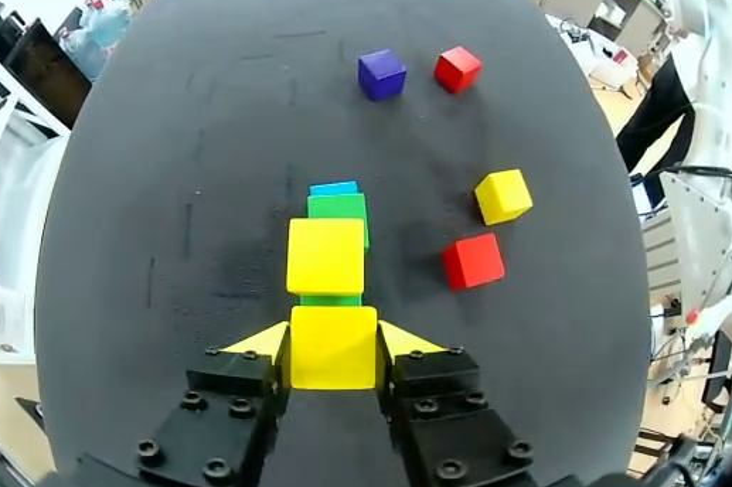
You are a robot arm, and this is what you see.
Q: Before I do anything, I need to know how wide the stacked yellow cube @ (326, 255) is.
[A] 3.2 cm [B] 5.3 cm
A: [A]
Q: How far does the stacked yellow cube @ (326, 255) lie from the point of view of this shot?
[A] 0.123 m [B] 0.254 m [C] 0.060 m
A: [A]
